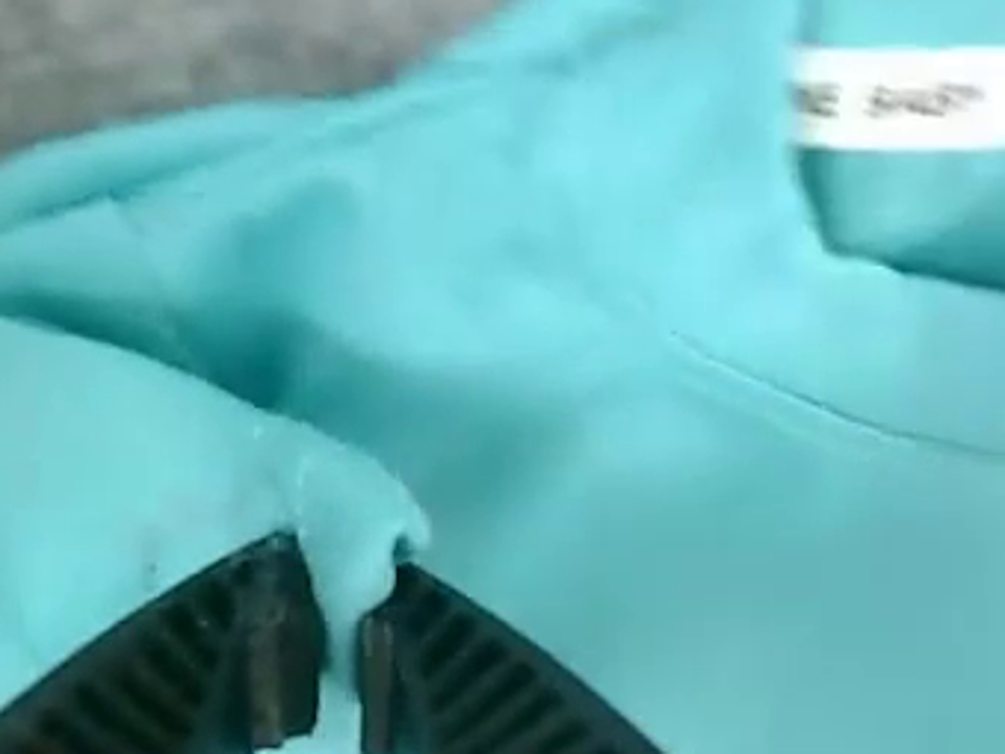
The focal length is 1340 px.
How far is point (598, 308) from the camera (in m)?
0.150
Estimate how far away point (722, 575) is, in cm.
15.8
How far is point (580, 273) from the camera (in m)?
0.149
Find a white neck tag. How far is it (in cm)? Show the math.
Position in the image: (944, 99)
Edge pixels: (955, 49), (960, 150)
Apparent size = √((960 − 955)² + (150 − 49)²) = 101 px
Physical size ≈ 1.1 cm
Distance from the camera = focal length × physical size ÷ apparent size = 1340 × 1.1 ÷ 101 = 14.6 cm
